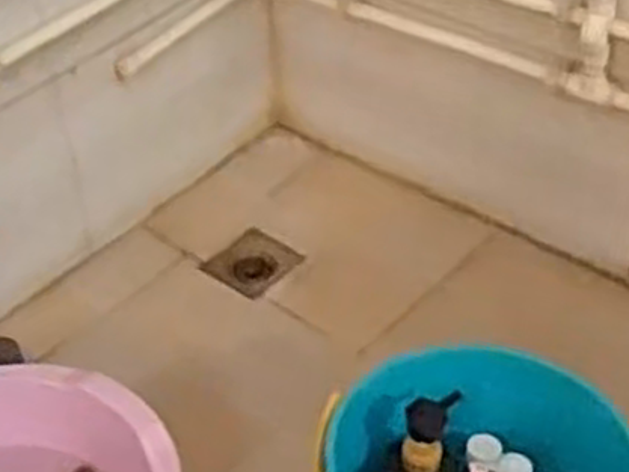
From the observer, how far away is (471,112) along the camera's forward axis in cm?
155.1

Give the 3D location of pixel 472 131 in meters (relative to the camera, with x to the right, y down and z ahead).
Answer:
(0.209, -0.141, 1.569)

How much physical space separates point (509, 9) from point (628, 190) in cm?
27.2

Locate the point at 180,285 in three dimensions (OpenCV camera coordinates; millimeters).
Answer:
(-191, 70, 1596)

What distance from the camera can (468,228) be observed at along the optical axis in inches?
64.09

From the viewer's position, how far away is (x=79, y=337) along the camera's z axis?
1.51 meters

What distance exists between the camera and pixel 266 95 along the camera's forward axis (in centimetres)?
173.5

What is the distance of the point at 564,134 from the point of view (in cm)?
145.3

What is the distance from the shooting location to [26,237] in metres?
1.44

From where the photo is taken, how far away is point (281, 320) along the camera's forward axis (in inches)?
54.24

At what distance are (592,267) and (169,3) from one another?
652 millimetres

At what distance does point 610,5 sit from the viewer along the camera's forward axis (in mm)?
1278

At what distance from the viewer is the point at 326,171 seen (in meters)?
1.74

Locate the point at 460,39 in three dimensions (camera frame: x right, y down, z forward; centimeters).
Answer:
(17.9, -24.5, 145.1)
